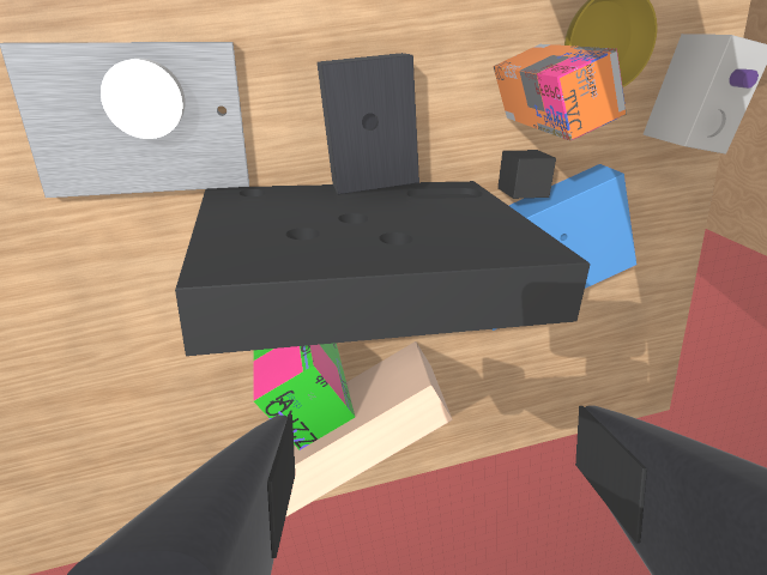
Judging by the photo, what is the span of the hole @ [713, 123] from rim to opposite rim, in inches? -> 0.7
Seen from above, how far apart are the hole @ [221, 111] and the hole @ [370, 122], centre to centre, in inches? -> 3.3
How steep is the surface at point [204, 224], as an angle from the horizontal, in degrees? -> 90
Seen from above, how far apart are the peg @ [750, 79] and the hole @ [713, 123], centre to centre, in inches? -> 1.1
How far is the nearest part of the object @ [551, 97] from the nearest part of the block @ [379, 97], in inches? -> 2.3
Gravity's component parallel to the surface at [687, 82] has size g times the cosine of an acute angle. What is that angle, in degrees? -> 0
